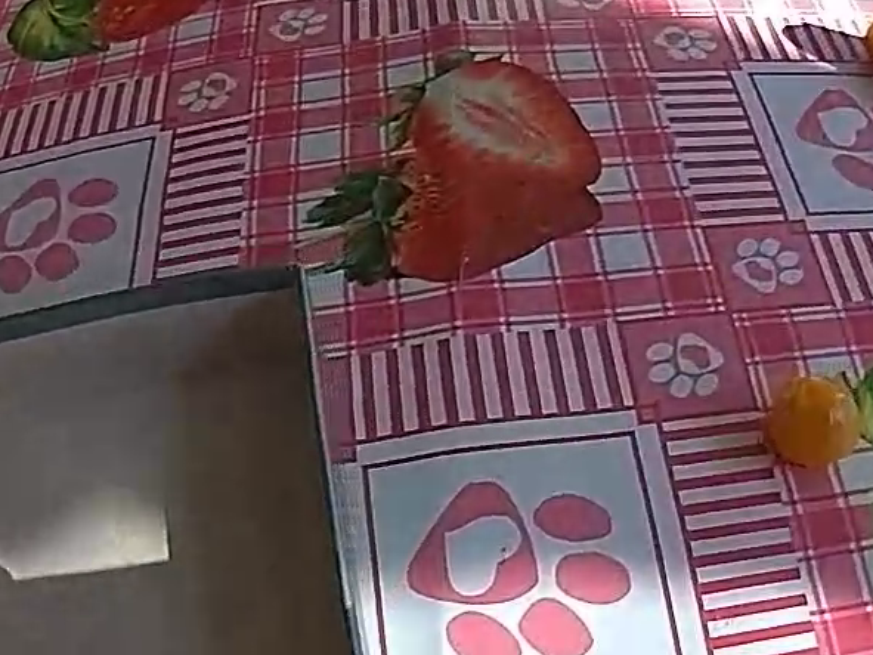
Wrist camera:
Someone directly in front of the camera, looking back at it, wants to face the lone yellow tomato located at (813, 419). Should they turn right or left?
Left.
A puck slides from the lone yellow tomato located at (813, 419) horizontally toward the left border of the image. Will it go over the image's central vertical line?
Yes.
